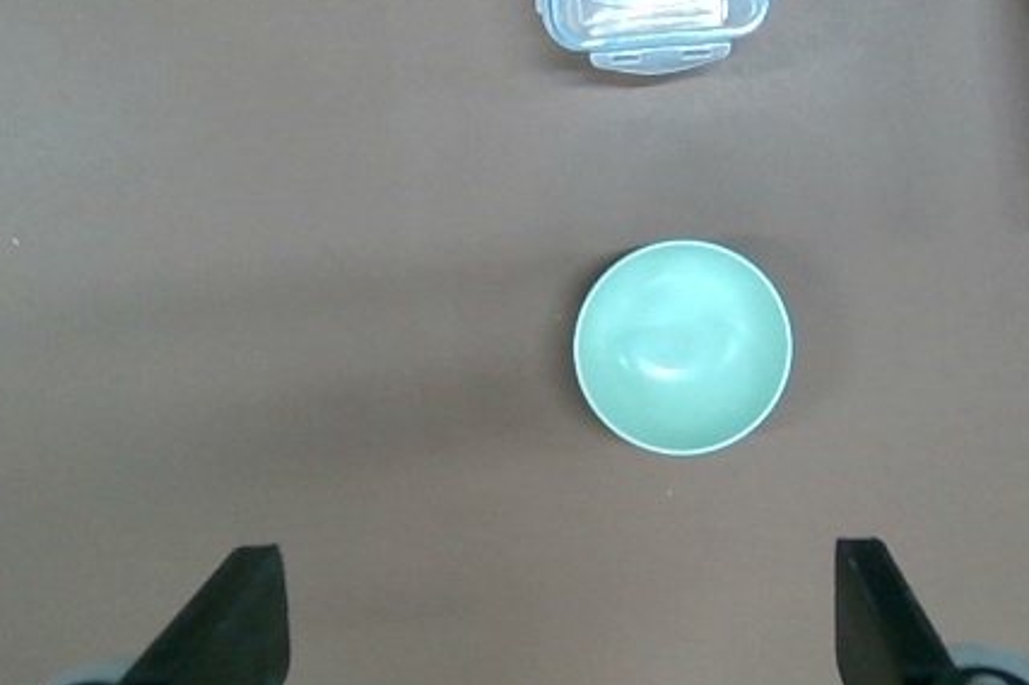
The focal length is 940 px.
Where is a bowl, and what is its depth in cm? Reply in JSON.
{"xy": [683, 336], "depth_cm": 62.0}
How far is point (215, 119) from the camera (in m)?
0.605
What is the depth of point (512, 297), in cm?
62.0
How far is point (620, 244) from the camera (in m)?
0.618
